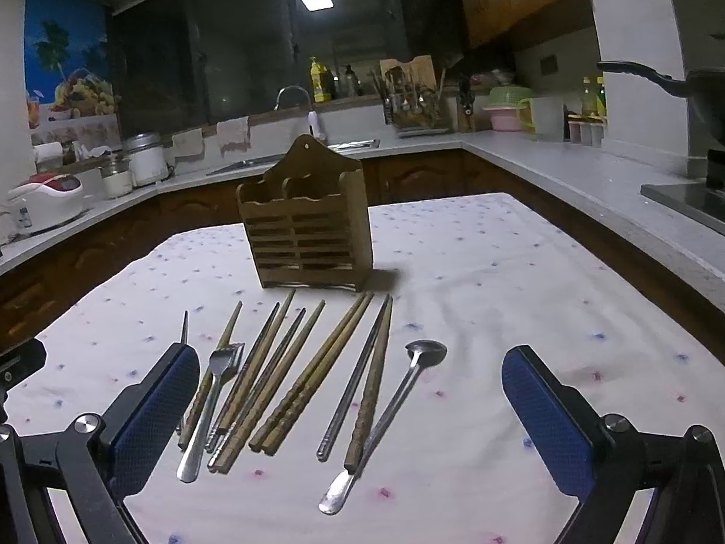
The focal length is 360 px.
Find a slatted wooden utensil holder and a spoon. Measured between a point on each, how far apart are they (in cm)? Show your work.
Slatted wooden utensil holder: pixel (304, 216), depth ≈ 41.0 cm
Spoon: pixel (428, 353), depth ≈ 28.7 cm
Difference across the image ≈ 16.9 cm
Depth difference = 41.0 − 28.7 = 12.3 cm
Distance = √(difference across the image² + depth difference²) = √(16.9² + 12.3²) = 20.9 cm
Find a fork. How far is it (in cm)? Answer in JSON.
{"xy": [222, 359], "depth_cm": 31.9}
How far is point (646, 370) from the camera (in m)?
0.193
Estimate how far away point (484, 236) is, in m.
0.509
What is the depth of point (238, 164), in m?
1.886
